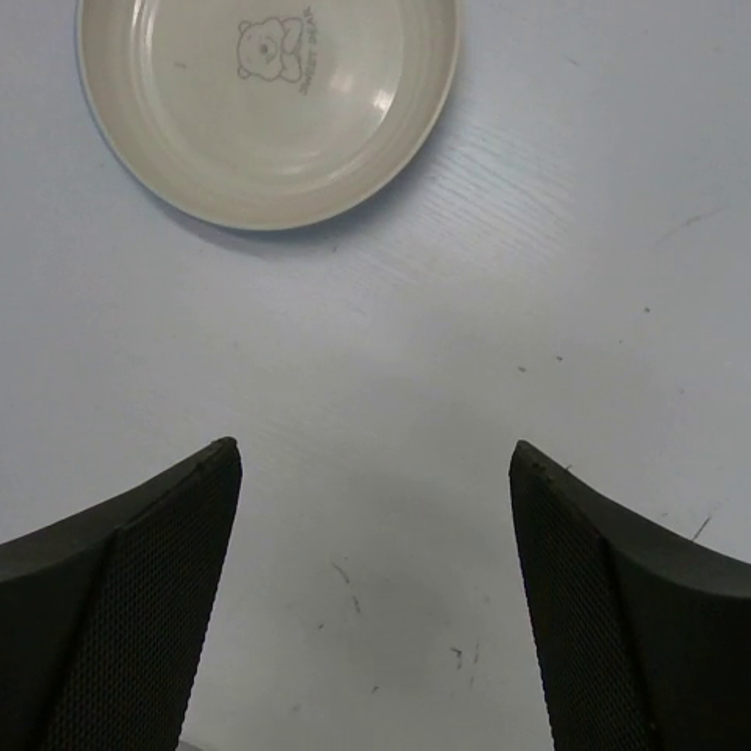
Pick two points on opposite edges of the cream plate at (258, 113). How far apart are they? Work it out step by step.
Physical size ≈ 18.1 cm
Edge pixels: (94, 114), (437, 114)
Size in the image = 437 - 94 = 343 px
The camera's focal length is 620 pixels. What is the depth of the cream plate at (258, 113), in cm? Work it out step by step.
Depth = focal length × physical size / size in the image = 620 × 18.1 / 343 = 32.7 cm
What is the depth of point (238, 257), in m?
0.353
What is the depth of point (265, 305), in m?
0.355
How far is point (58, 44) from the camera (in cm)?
34.5
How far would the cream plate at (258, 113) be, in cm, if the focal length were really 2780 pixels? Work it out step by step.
Depth = focal length × physical size / size in the image = 2780 × 18.1 / 343 = 146.7 cm
